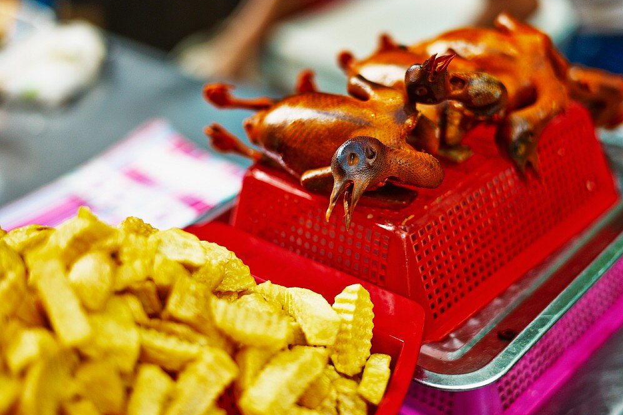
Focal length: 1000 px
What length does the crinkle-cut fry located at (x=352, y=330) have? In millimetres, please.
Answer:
55mm.
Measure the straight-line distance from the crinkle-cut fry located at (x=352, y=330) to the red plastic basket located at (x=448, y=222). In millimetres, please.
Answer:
121mm.
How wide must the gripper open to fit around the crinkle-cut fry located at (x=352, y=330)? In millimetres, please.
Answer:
19mm.
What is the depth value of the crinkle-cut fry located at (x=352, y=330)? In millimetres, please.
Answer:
592mm.
